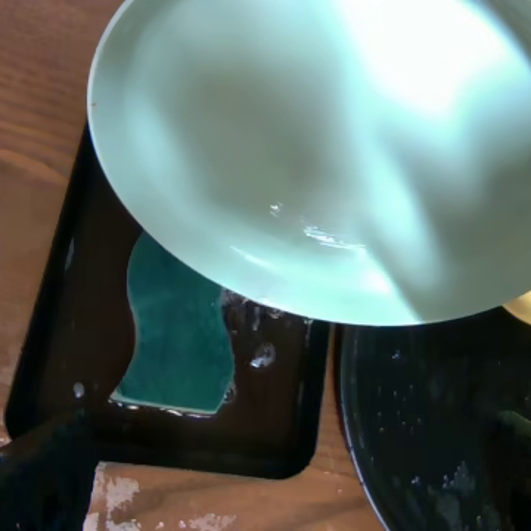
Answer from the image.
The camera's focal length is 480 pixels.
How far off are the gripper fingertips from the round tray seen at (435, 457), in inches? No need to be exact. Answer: 13 in.
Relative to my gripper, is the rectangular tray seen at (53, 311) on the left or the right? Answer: Left.
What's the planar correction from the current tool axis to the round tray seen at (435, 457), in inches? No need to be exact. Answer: 4 in to the right, 9 in down.
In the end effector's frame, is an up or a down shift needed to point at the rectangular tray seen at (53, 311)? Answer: Down.
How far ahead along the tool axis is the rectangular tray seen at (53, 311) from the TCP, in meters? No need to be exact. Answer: 0.20 m.
